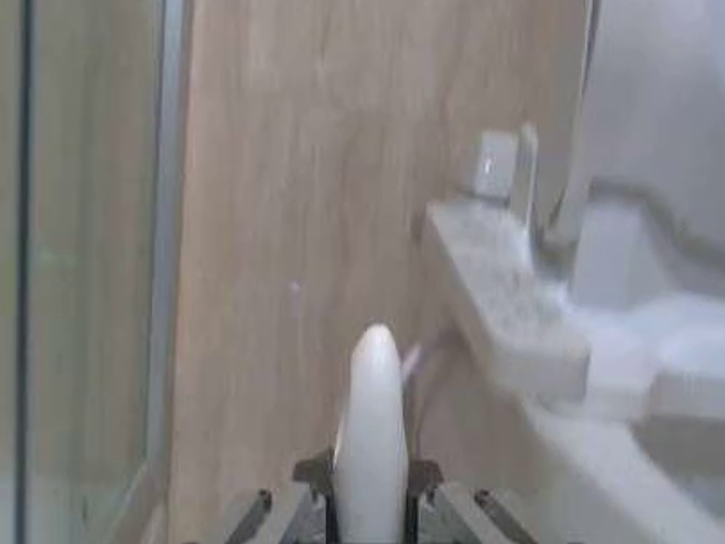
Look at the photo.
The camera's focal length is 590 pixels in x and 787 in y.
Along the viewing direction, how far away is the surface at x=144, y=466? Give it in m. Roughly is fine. 0.58 metres
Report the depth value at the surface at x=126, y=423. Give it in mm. 566 millimetres
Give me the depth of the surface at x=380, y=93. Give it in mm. 670 millimetres
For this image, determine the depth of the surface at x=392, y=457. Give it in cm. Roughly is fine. 17 centimetres
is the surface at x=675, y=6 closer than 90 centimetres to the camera yes
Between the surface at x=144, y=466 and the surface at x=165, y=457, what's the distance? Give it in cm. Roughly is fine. 6 centimetres
